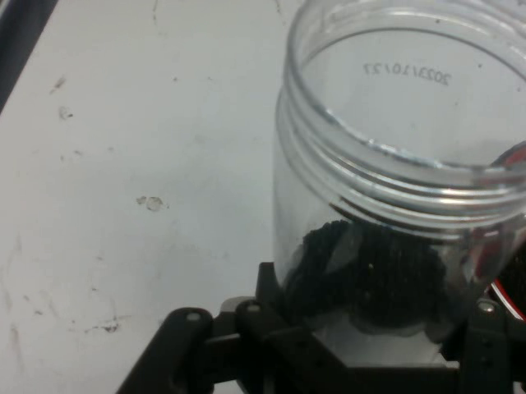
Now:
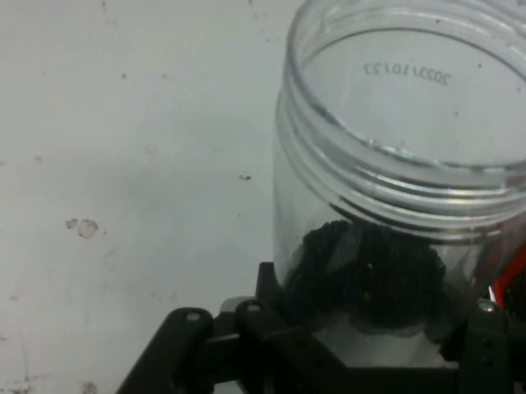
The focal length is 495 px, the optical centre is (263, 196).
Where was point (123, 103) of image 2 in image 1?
[176, 102]
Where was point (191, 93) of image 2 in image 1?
[231, 92]
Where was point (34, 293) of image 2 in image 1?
[116, 254]
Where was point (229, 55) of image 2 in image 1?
[262, 58]
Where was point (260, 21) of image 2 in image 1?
[287, 28]
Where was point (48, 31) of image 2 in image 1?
[109, 42]
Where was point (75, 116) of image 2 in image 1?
[137, 113]
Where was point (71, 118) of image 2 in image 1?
[135, 115]
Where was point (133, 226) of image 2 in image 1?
[190, 201]
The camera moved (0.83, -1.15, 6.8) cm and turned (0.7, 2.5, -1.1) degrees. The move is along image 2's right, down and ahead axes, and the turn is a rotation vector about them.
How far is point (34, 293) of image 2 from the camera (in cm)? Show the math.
Same point in image 1: (116, 254)
Lens distortion: small
With the camera's turn undone = (116, 254) rotated by (-0.7, -2.5, 1.1) degrees = (91, 258)
Shift in x = 91 − 34 = 57 px
Pixels from centre = 91 − 263 = -172 px
Depth = (focal length × move right − pixels from centre × move ahead) / shift = (495 × 0.83 − (-172) × 6.8) / 57 = (410.85 − (-1169.6)) / 57 = 1580.45 / 57 = 27.7 cm
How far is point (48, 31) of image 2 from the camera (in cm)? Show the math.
Same point in image 1: (109, 42)
Lens distortion: small
With the camera's turn undone = (109, 42) rotated by (-0.7, -2.5, 1.1) degrees = (89, 43)
Shift in x = 89 − 48 = 41 px
Pixels from centre = 89 − 263 = -174 px
Depth = (focal length × move right − pixels from centre × move ahead) / shift = (495 × 0.83 − (-174) × 6.8) / 41 = (410.85 − (-1183.2)) / 41 = 1594.05 / 41 = 38.9 cm
